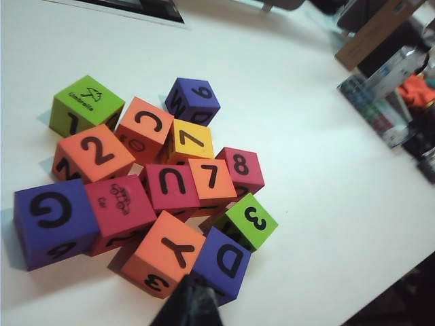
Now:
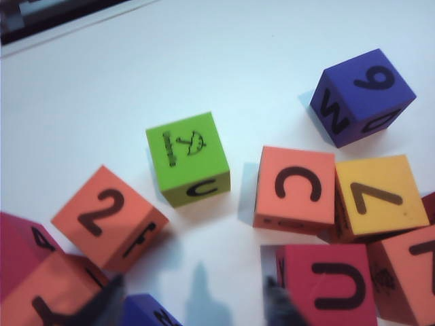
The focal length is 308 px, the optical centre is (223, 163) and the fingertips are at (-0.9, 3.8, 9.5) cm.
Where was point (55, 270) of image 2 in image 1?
out of view
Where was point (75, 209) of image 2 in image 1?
out of view
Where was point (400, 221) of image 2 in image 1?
[200, 153]
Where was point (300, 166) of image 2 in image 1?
[152, 113]
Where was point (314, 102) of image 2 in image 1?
[167, 100]
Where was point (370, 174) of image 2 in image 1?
[190, 129]
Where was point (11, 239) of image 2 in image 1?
out of view
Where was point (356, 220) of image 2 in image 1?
[178, 146]
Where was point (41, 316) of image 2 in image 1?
out of view
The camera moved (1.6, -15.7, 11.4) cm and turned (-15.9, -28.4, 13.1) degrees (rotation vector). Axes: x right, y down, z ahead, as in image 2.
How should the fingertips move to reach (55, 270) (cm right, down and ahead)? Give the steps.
Same point in image 1: out of view, so can't triangulate
Depth by eye ≈ 19.6 cm
Right of the camera = (x - centre x) · depth / focal length = (55 - 223) · 19.6 / 308 = -10.7 cm
Down from the camera = (y - centre y) · depth / focal length = (270 - 163) · 19.6 / 308 = 6.8 cm
Offset = (right, down, depth) - fingertips = (-10.7, 6.8, 19.6) - (-0.9, 3.8, 9.5) = (-9.8, 3.0, 10.1) cm
Would closing now pinch that exact spot? no
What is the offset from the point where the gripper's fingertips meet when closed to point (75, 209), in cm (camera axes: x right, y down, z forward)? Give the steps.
Same point in image 1: out of view, so can't triangulate
Depth by eye ≈ 21.0 cm
Right of the camera = (x - centre x) · depth / focal length = (75 - 223) · 21.0 / 308 = -10.1 cm
Down from the camera = (y - centre y) · depth / focal length = (209 - 163) · 21.0 / 308 = 3.1 cm
Offset = (right, down, depth) - fingertips = (-10.1, 3.1, 21.0) - (-0.9, 3.8, 9.5) = (-9.2, -0.7, 11.5) cm
Would closing now pinch that exact spot? no
